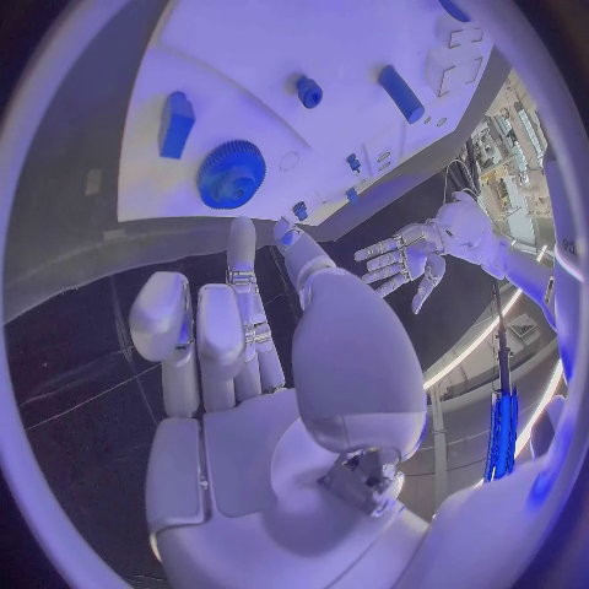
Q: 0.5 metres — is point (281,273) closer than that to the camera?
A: no
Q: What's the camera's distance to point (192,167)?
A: 0.100 metres
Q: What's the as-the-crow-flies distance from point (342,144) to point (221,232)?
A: 0.198 metres
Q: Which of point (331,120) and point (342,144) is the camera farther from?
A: point (342,144)
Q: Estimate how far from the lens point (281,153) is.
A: 0.138 metres
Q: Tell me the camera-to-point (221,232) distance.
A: 0.240 metres
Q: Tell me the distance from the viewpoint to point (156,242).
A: 0.166 metres
